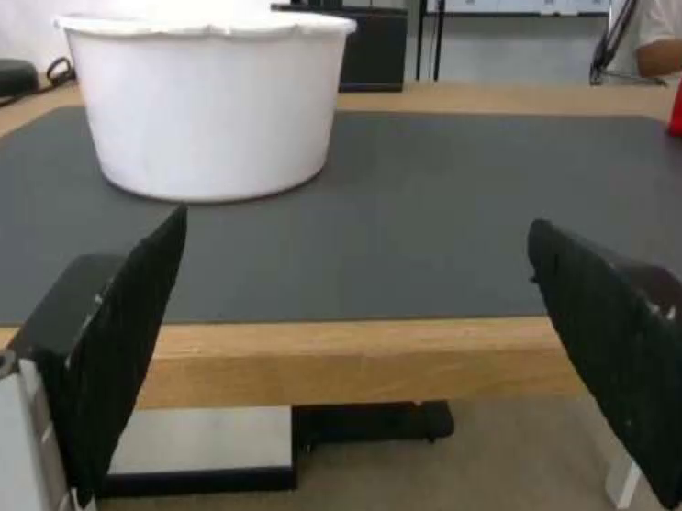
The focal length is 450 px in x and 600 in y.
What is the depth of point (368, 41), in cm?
68.4
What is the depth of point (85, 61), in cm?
29.5
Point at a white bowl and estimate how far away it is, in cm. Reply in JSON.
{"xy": [210, 111], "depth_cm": 29.2}
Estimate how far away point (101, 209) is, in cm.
31.1
